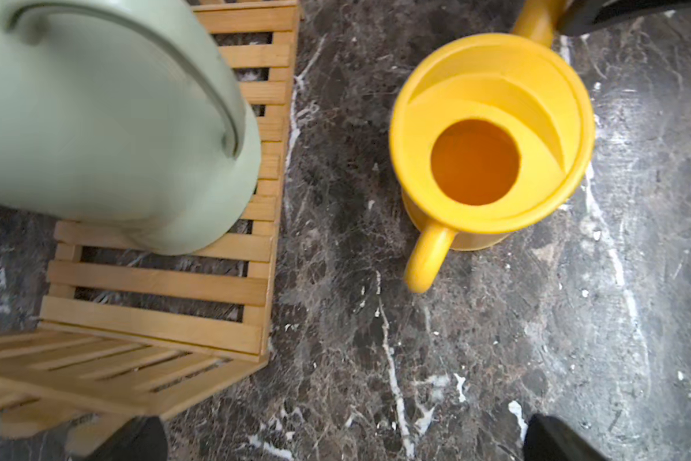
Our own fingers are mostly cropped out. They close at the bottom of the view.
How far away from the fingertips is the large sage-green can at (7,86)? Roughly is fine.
approx. 0.16 m
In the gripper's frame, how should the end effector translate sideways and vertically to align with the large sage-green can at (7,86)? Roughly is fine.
left 0.12 m, up 0.06 m
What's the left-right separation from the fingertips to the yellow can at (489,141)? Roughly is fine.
right 0.07 m
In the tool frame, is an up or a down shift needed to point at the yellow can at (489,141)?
up
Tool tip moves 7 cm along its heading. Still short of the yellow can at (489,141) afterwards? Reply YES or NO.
YES
